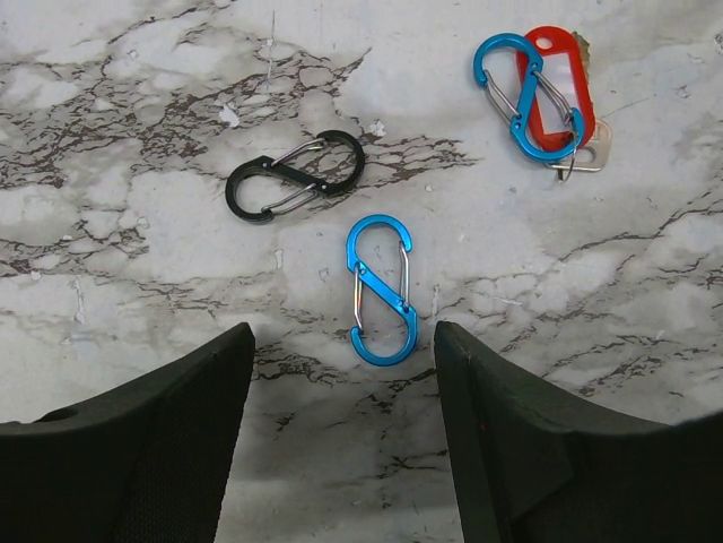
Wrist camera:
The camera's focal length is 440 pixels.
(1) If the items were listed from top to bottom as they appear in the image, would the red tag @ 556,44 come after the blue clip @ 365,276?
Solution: no
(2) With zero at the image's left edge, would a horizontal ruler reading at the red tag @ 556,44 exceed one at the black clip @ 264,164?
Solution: yes
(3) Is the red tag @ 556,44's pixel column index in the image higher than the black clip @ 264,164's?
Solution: yes
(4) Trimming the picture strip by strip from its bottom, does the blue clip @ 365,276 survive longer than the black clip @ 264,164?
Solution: no
